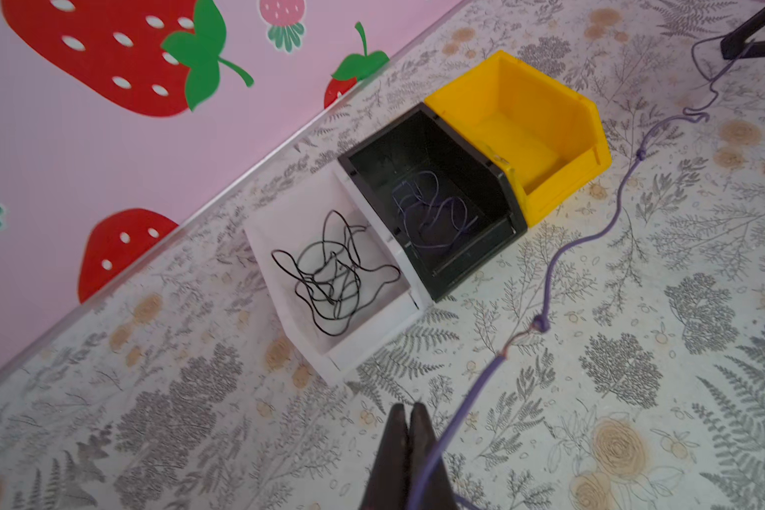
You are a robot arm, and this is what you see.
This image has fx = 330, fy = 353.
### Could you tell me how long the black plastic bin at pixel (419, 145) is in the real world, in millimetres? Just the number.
182

